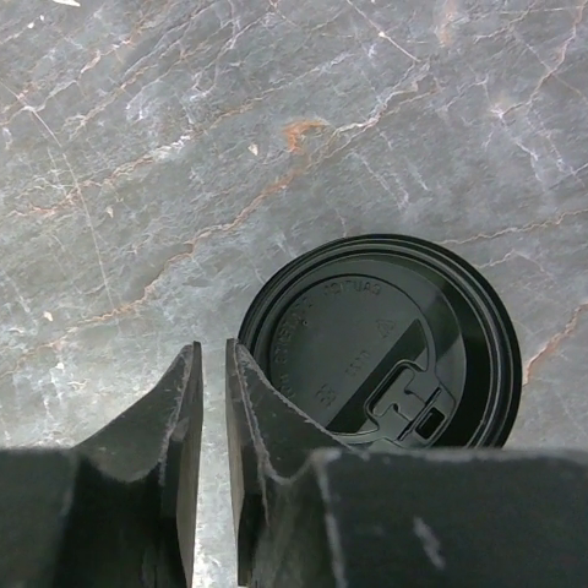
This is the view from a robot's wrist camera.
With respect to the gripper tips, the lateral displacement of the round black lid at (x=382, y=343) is 6.3cm to the right.
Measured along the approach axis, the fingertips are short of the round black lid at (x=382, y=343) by 2.9cm.
